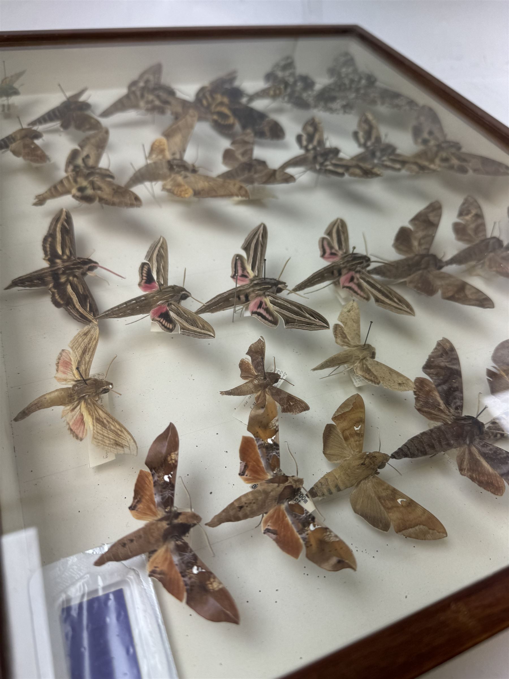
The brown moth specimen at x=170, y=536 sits 27 cm from the camera.
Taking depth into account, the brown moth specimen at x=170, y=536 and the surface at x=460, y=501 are 13 cm apart.
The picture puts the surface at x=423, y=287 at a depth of 37 cm.
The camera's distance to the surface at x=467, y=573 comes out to 28 cm.
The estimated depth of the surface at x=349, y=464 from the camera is 30 cm.
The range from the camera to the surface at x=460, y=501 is 31 cm.
